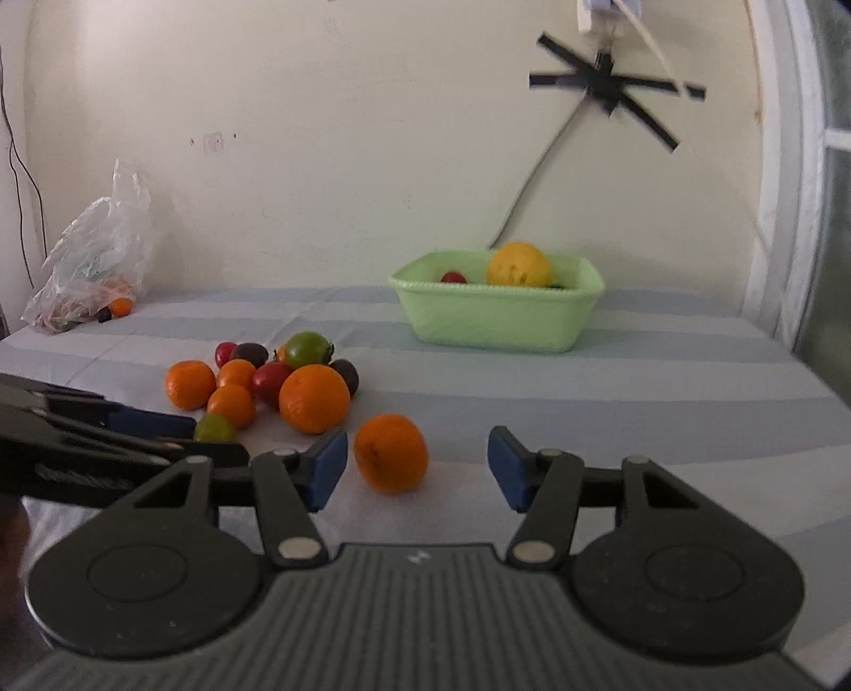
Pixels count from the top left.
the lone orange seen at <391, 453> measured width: 3 cm.
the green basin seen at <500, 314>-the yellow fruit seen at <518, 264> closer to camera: The green basin.
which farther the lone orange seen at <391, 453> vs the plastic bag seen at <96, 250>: The plastic bag.
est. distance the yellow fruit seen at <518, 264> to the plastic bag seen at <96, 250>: 59 cm.
